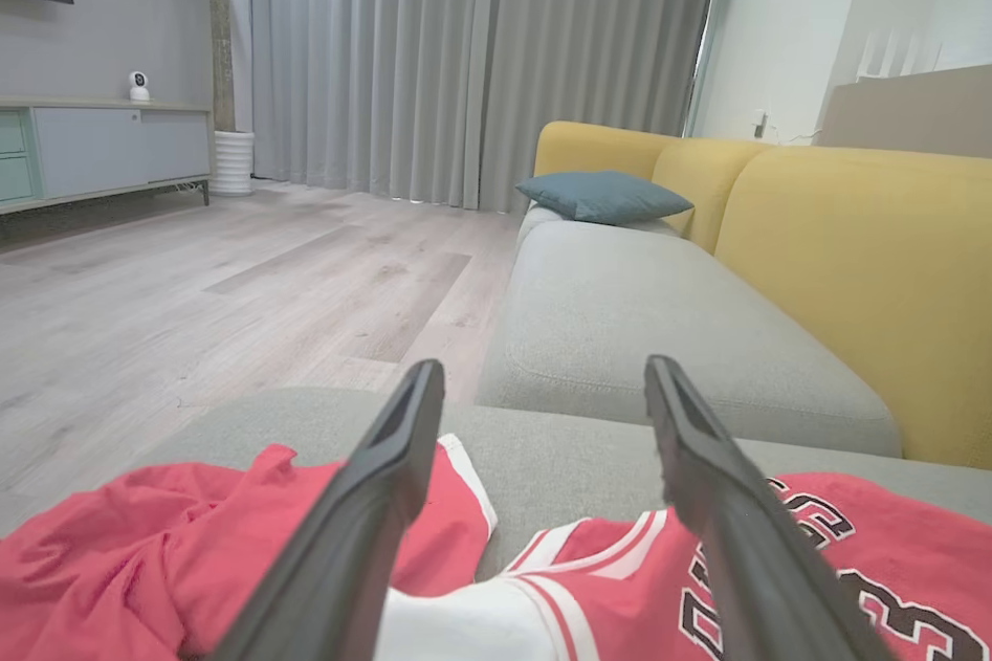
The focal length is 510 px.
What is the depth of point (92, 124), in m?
1.888
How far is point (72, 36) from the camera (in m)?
2.088
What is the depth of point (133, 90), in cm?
240.2
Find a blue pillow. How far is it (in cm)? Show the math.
Pixel: (612, 198)
Endpoints: (530, 197), (683, 197)
Size in the image = 683 - 530 = 153 px
True size ≈ 54.3 cm
Distance = focal length × true size / size in the image = 510 × 54.3 / 153 = 181.0 cm
